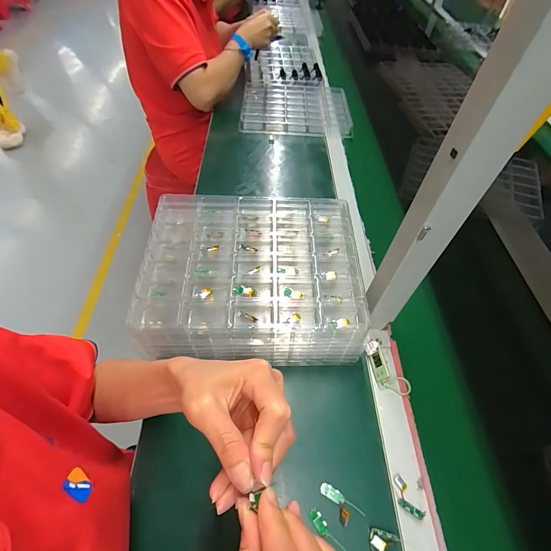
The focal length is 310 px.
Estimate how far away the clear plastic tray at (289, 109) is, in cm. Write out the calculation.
Opposite edges: (241, 107), (349, 112)
Actual size: about 30.4 cm
Apparent size = sqrt((349 - 241)^2 + (112 - 107)^2) = 108 px
Distance = focal length * actual size / apparent size = 310 * 30.4 / 108 = 87.3 cm
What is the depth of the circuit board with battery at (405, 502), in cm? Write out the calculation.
Opposite edges: (396, 473), (421, 520)
Actual size: about 6.2 cm
Apparent size = sqrt((421 - 396)^2 + (520 - 473)^2) = 53 px
Distance = focal length * actual size / apparent size = 310 * 6.2 / 53 = 36.3 cm
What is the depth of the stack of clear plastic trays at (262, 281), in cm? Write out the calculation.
Opposite edges: (127, 317), (369, 317)
Actual size: about 36.6 cm
Apparent size = 369 - 127 = 242 px
Distance = focal length * actual size / apparent size = 310 * 36.6 / 242 = 46.9 cm
